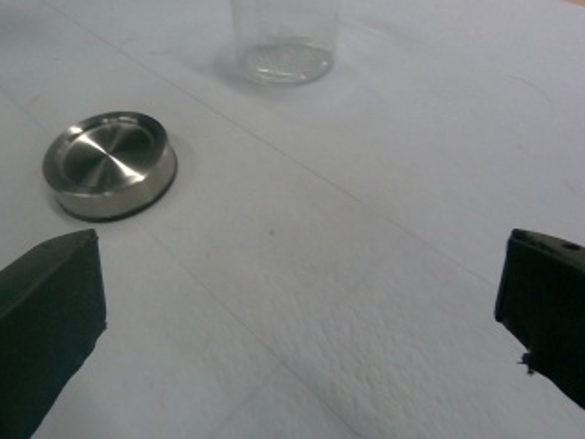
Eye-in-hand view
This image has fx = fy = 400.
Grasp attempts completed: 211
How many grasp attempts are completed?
211 grasp attempts
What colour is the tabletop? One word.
White
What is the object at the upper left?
It is a round, shiny metal lid.
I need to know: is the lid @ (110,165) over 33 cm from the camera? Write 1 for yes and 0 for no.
0
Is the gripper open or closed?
The gripper is open.
